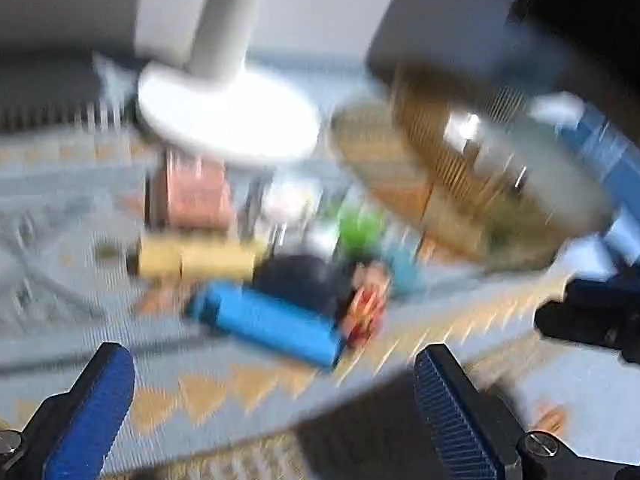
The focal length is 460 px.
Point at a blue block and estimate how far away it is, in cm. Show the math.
Location: (266, 325)
Edges: (194, 295), (342, 353)
Size in pixels = √((342 − 194)² + (353 − 295)²) = 159 px
True size ≈ 8.5 cm
Distance = focal length × true size ÷ size in pixels = 460 × 8.5 ÷ 159 = 24.6 cm
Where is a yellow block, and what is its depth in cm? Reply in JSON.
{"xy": [195, 256], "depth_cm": 25.6}
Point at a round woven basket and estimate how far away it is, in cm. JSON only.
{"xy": [470, 171], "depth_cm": 31.8}
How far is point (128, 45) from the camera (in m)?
0.403
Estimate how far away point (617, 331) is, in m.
0.143
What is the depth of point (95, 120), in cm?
33.3
